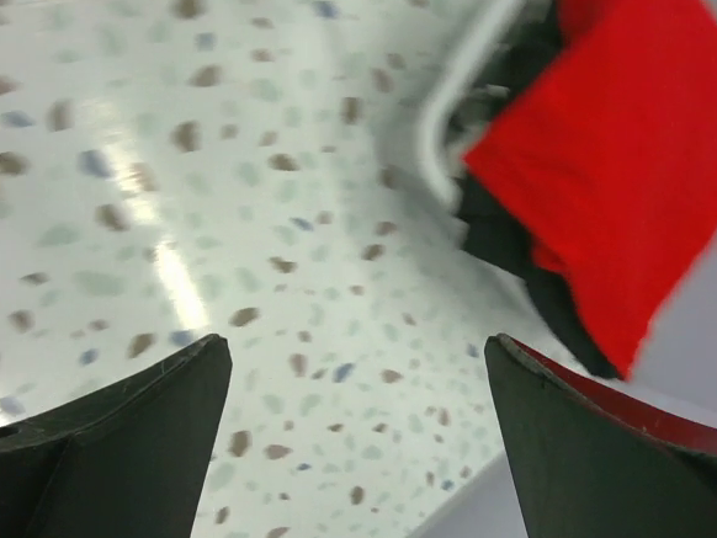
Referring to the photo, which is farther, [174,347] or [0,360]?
[174,347]

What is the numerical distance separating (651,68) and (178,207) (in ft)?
1.03

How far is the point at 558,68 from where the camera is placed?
10.53 inches

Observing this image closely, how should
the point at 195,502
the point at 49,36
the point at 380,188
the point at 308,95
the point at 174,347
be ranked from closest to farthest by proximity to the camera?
1. the point at 195,502
2. the point at 49,36
3. the point at 174,347
4. the point at 308,95
5. the point at 380,188

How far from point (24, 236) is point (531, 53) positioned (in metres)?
0.31

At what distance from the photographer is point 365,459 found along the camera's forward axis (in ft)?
1.42

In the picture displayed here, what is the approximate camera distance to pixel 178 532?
0.356 ft

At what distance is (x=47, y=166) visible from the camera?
0.894 feet

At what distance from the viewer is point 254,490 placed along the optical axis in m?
0.37

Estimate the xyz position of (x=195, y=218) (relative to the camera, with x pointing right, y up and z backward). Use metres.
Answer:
(-0.108, 0.033, -0.322)

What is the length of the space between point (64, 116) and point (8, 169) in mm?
42

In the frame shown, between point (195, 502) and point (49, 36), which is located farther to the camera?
point (49, 36)

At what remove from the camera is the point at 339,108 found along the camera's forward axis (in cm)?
37.0

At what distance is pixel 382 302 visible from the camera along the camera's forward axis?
1.372ft

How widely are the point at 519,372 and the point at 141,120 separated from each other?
27.2 centimetres

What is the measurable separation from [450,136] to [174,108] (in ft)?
0.57

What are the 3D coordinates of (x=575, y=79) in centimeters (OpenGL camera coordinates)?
(12.0, 10.5, -26.9)

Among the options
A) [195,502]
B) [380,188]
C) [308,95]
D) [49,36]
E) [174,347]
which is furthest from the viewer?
[380,188]

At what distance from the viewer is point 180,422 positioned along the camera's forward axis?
11.0 centimetres

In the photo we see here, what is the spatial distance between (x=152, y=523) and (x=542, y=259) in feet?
0.86

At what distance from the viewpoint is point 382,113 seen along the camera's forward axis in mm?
391

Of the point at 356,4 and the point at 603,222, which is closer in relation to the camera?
the point at 603,222

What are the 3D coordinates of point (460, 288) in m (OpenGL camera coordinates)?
(0.098, -0.019, -0.468)
